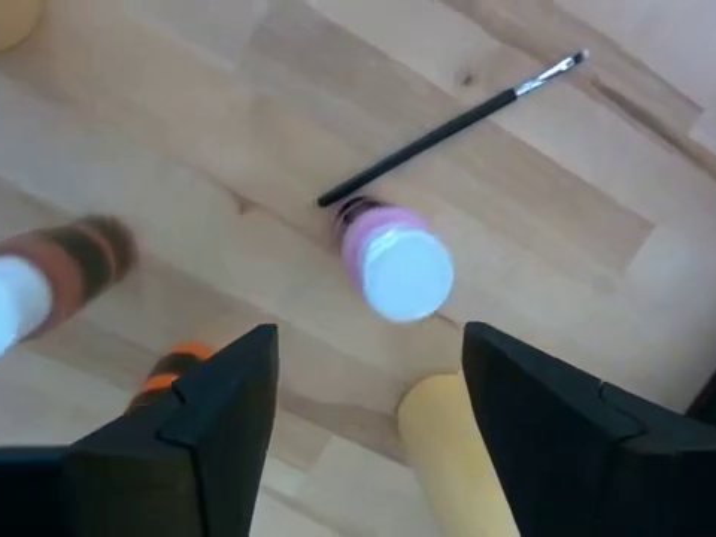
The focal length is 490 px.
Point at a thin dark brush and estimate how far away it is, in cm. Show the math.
Position in the image: (449, 127)
Edge pixels: (316, 203), (588, 51)
Size in the image = √((588 - 316)² + (203 - 51)²) = 312 px
True size ≈ 14.6 cm
Distance from the camera = focal length × true size / size in the image = 490 × 14.6 / 312 = 22.9 cm
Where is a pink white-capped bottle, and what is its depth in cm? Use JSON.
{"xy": [402, 272], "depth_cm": 13.9}
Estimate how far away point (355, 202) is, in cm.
22.5
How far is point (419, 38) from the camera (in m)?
0.22
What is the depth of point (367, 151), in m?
0.23
